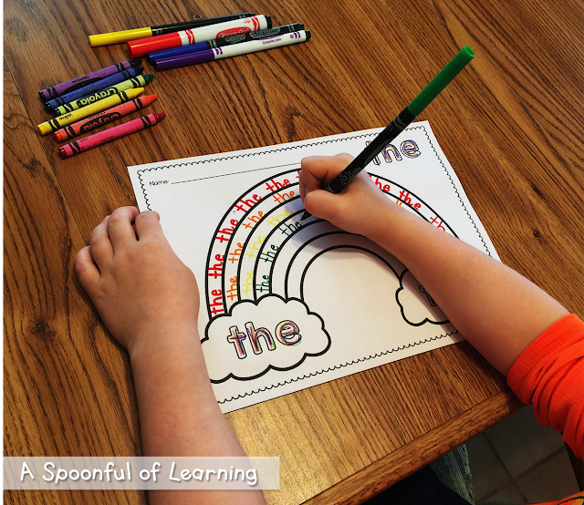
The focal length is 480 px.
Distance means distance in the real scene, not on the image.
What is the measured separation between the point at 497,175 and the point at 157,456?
57 cm

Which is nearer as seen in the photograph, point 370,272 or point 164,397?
point 164,397

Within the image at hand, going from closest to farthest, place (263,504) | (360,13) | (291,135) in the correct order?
(263,504), (291,135), (360,13)

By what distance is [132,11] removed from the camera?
0.68 m

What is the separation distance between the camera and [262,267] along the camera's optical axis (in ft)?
1.86

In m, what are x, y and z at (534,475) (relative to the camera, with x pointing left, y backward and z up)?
(-0.58, -1.15, -0.53)

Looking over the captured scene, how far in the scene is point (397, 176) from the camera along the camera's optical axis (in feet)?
2.17

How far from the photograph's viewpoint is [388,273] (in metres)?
0.60

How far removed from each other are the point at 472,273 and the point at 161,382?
1.22 feet

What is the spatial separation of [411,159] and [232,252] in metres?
0.29

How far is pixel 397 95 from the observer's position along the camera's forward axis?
713mm

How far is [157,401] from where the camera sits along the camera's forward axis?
46cm

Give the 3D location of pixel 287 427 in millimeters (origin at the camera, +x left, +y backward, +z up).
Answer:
(4, -488, -178)

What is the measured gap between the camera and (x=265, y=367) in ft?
1.69

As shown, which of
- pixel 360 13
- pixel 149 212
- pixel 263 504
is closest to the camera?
pixel 263 504

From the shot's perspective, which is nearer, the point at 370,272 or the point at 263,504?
the point at 263,504

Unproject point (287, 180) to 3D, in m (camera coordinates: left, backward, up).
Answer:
(0.01, -0.63, 0.09)

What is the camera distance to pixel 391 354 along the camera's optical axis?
0.55 metres

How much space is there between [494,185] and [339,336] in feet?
1.08

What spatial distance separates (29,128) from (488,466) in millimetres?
1166

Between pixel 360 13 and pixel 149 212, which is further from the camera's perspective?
pixel 360 13

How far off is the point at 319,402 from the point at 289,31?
0.53m

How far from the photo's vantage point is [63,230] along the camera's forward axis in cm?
54
